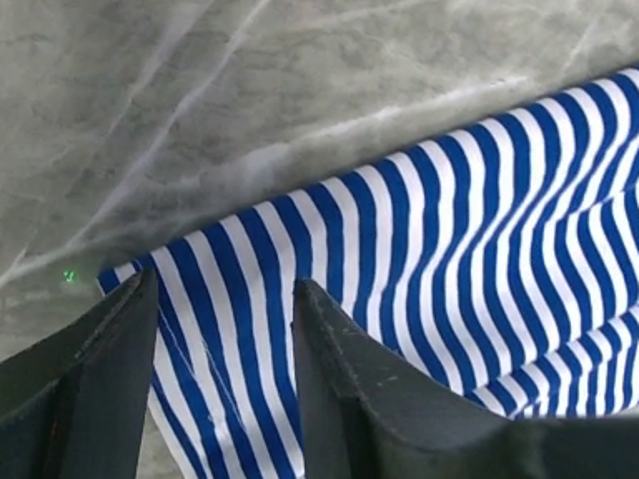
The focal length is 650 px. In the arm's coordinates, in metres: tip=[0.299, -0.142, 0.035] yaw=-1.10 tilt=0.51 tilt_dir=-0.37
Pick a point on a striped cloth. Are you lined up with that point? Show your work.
Striped cloth: pixel (571, 256)
Where the gripper would land: (192, 237)
Gap right in the image ≈ 0.126 m
Gap up in the image ≈ -0.032 m
Image right, in the arm's axes = (cos(yaw), sin(yaw)) = (cos(-1.10), sin(-1.10)) = (0.454, -0.891)
Image up, in the arm's axes = (-sin(yaw), cos(yaw)) = (0.891, 0.454)
Move = gap right * image right + gap up * image up = 0.126 * (0.454, -0.891) + (-0.032) * (0.891, 0.454) = (0.029, -0.127) m
New position = tip + move = (0.299, -0.142) + (0.029, -0.127) = (0.328, -0.269) m
Length of the move = sqrt(0.029^2 + (-0.127)^2) = 0.130 m
Lined up (within 0.02 m)? 0.130 >= 0.02, so no
